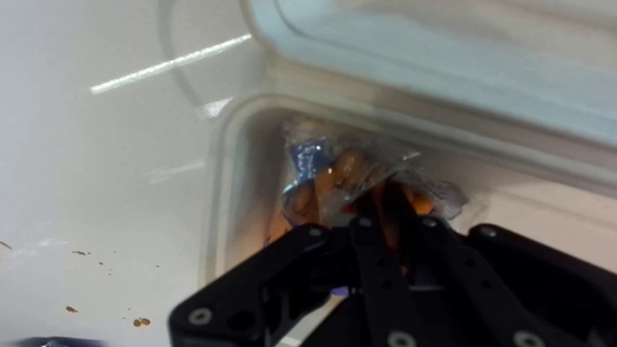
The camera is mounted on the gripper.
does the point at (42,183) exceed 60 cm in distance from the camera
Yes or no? no
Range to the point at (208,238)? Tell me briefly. 22.9 cm.
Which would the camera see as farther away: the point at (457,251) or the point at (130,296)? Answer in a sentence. My answer is the point at (130,296).
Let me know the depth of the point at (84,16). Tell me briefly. Looks like 16.8 cm.
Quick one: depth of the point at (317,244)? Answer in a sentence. I'd estimate 11.3 cm.
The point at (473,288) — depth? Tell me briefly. Roughly 8.7 cm from the viewpoint.
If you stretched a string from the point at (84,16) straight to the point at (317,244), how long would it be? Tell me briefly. Roughly 15.6 cm.
